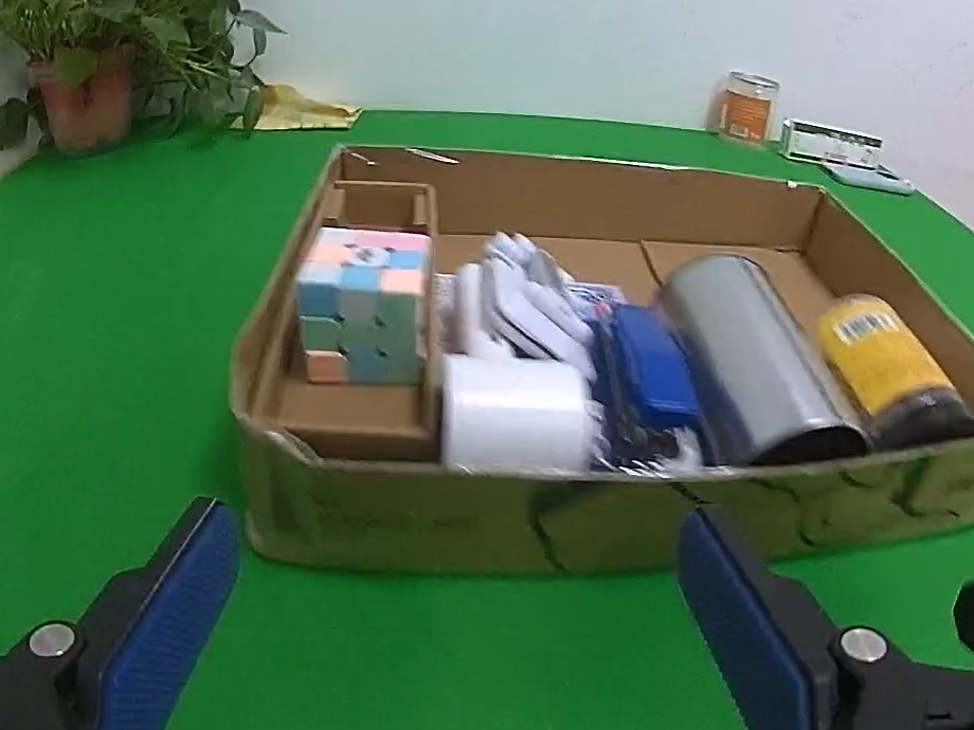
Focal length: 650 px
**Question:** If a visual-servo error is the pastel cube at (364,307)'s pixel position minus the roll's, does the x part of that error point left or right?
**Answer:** Left.

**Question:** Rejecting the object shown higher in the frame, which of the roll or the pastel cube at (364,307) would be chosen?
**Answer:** The roll.

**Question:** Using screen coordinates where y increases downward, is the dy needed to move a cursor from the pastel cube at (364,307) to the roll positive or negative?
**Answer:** Positive.

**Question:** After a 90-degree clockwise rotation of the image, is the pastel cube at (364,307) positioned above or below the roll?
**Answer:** Above.

